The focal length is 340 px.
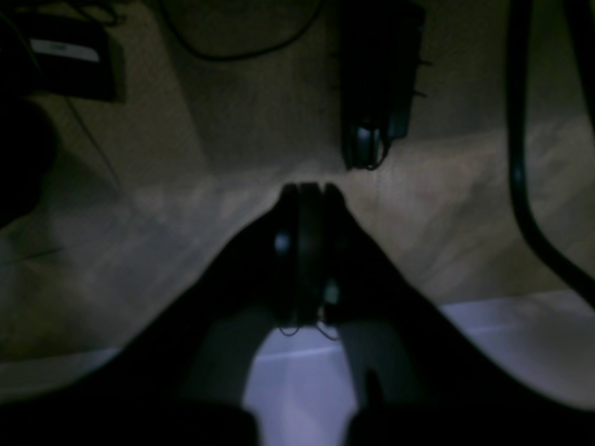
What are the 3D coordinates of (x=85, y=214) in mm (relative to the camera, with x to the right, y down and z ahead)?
(-484, -19, 776)

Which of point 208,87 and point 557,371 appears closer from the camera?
point 208,87

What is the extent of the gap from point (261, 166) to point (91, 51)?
33.4 cm

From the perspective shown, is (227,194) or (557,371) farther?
(557,371)

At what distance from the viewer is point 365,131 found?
23.56 inches

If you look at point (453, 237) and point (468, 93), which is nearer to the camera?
point (468, 93)

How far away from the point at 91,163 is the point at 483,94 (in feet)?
2.51

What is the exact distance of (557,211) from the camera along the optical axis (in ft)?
2.83

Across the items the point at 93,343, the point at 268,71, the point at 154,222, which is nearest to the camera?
the point at 268,71

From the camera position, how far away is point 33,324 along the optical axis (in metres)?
1.09

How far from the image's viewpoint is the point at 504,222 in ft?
2.79

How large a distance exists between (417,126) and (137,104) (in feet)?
1.71

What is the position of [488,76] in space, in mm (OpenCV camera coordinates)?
(338, -260, 590)

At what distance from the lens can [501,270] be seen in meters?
0.99

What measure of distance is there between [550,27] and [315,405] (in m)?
1.08

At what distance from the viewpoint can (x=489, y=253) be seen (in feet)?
3.06

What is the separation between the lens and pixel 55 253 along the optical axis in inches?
34.15

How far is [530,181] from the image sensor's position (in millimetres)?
794

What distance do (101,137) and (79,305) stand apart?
2.109 feet

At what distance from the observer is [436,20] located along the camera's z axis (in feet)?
1.71

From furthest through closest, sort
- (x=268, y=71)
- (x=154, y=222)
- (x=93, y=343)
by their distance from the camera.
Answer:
(x=93, y=343) → (x=154, y=222) → (x=268, y=71)

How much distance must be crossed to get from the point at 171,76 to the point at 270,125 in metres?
0.18

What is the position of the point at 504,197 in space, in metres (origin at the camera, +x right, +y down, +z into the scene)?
(0.492, -0.059, 0.789)
